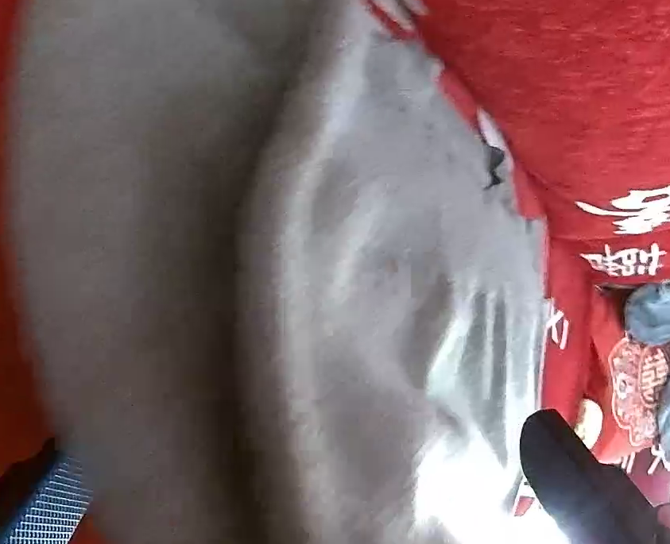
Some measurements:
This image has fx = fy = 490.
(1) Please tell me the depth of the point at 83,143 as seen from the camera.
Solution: I'd say 8.7 centimetres.
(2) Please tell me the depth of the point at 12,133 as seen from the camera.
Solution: I'd say 7.6 centimetres.
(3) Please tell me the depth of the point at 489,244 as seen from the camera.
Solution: I'd say 28.9 centimetres.
